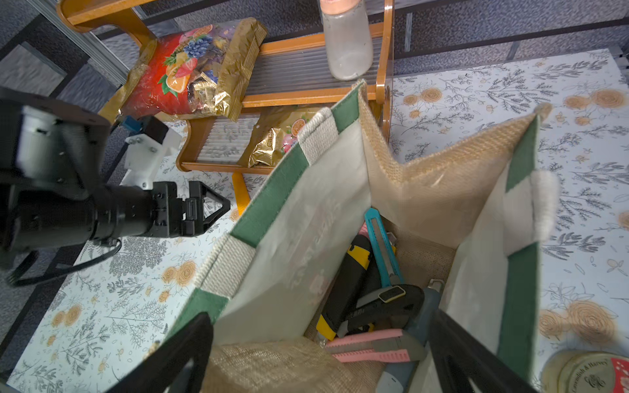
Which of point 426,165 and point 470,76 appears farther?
point 470,76

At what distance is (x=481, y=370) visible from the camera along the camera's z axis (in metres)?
0.068

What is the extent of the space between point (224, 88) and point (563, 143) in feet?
1.802

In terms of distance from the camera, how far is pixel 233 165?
49.3cm

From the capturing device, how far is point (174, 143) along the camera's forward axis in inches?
11.86

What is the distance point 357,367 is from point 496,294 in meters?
0.233

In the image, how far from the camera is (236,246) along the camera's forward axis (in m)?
0.168

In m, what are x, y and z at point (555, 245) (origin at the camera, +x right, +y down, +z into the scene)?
(0.326, 0.061, 0.301)

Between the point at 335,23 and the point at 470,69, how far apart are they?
36.8cm

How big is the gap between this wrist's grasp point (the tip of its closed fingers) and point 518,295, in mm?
102

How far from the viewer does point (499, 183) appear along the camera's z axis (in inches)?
6.44

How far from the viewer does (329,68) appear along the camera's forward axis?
0.341 meters

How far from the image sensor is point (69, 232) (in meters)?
0.200

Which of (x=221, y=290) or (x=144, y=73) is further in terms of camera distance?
(x=144, y=73)

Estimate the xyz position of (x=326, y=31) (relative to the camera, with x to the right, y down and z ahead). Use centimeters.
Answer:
(1.1, -19.9, 28.2)

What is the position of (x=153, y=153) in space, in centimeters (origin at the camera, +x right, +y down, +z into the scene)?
(-21.1, -5.4, 28.3)

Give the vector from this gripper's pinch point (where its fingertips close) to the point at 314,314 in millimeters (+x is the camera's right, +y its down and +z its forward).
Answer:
(-5, 110, 232)

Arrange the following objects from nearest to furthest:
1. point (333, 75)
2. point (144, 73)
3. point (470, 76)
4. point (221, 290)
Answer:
point (221, 290) → point (333, 75) → point (144, 73) → point (470, 76)

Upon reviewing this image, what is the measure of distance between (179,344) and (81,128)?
0.208 metres

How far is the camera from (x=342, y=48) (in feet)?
0.954

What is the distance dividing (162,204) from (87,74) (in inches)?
25.13

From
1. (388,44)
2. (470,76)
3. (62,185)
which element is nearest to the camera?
(62,185)

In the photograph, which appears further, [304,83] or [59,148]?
[304,83]

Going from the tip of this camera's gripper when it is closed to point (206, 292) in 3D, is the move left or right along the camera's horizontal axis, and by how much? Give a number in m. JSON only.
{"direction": "left", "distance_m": 0.079}

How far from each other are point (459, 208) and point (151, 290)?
544mm

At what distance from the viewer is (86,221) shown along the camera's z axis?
0.689 ft

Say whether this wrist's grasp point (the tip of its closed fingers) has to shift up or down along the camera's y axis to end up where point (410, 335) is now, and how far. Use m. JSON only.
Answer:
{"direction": "down", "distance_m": 0.110}
